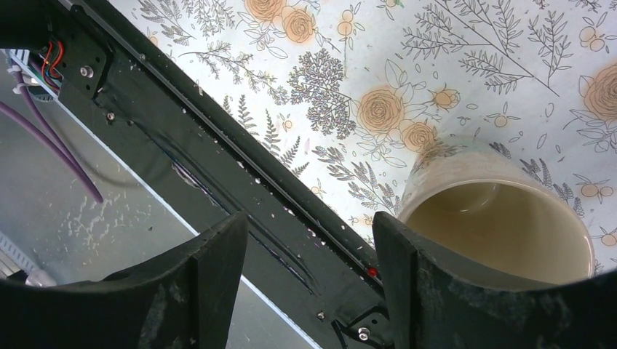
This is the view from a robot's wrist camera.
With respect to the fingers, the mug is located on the right.
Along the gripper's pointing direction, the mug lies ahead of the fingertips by three inches.
